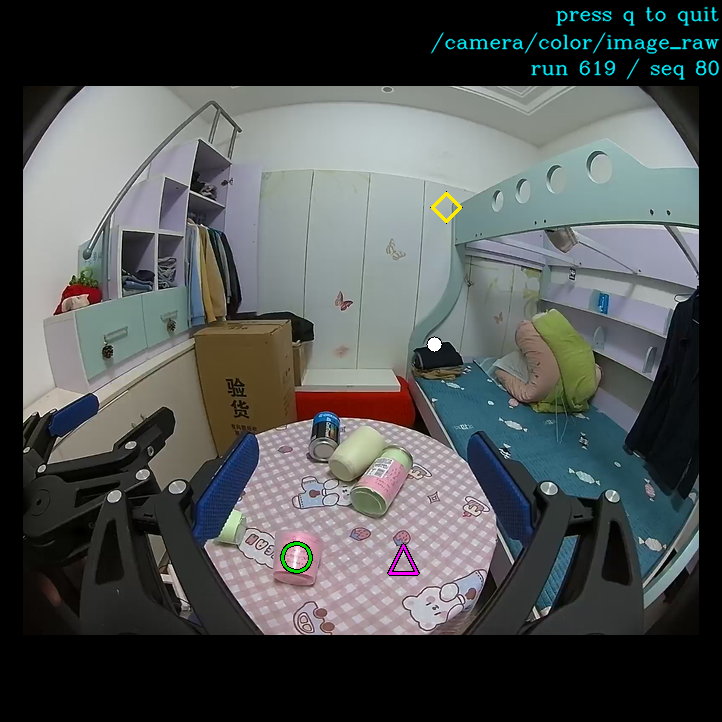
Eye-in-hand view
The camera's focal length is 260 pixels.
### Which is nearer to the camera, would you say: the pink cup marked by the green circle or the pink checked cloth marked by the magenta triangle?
Should be the pink cup.

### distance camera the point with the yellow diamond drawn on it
The depth is 62.5 inches.

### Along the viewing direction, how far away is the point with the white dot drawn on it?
Looks like 74.9 inches.

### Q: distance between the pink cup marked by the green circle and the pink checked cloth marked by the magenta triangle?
Straight line: 6.3 inches.

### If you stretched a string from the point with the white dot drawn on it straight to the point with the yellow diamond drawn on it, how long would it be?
approx 41.0 inches

